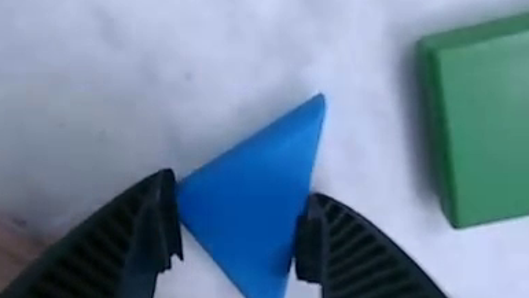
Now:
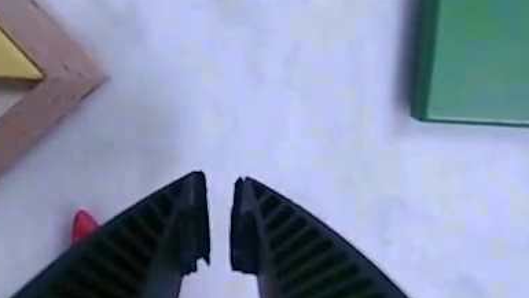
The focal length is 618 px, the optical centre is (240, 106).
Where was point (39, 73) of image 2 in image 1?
out of view
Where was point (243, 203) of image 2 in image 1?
on the gripper
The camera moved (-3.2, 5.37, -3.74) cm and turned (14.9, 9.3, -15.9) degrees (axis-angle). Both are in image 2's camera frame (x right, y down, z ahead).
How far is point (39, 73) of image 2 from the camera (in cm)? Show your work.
Match in image 1: out of view, so can't triangulate
Depth by eye ≈ 13.5 cm
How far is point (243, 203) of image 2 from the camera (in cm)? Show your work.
Match in image 1: it moves with the camera, so can't triangulate
Depth by eye ≈ 11.9 cm
